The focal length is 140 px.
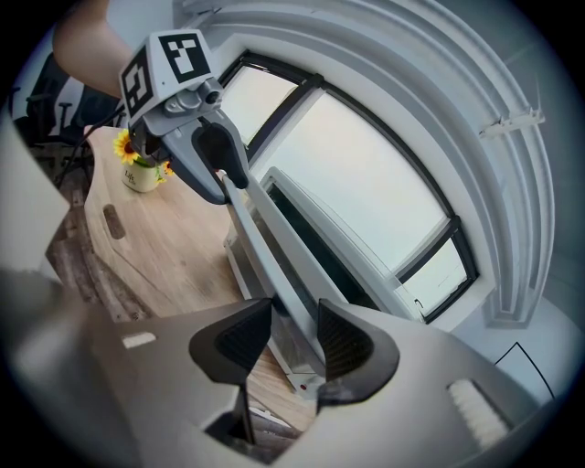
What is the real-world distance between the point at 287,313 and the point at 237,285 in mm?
268

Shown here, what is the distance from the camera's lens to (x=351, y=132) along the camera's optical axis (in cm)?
90.9

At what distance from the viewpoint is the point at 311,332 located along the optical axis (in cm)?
9.7

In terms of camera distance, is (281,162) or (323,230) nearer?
(323,230)

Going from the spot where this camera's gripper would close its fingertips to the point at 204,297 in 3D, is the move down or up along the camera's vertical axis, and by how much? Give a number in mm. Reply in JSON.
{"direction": "down", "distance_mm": 84}

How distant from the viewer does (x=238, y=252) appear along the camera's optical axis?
1.070 ft

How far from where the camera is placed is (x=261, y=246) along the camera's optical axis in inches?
5.13

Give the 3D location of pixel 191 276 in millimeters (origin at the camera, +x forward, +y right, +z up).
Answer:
(252, -222, -98)

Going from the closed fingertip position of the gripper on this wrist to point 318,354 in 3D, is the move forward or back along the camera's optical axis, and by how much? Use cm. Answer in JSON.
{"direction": "back", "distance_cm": 2.0}

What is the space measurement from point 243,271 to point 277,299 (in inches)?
8.80

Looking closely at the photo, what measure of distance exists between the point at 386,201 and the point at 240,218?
123.2cm

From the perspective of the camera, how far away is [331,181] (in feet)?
3.461

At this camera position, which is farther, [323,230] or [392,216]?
[392,216]

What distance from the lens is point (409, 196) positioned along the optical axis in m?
0.957

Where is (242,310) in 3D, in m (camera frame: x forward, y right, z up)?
(0.080, -0.033, -0.052)

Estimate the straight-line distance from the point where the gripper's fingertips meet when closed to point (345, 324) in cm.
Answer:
5.3

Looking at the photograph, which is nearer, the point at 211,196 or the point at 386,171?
the point at 211,196

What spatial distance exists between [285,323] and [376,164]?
1241mm

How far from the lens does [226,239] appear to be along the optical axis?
0.355 m

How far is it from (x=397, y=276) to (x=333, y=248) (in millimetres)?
1392

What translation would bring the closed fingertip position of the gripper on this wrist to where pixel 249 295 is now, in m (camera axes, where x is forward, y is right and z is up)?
(0.180, -0.094, -0.092)

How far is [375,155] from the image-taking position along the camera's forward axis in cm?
92.9

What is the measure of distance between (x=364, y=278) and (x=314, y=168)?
41.65 inches

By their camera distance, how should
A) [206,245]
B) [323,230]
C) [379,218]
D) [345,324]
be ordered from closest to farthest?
[345,324], [323,230], [206,245], [379,218]

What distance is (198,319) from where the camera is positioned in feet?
0.187

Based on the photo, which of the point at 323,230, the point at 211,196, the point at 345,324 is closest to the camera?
the point at 345,324

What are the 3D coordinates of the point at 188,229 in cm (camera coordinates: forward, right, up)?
(32.8, -29.1, 0.5)
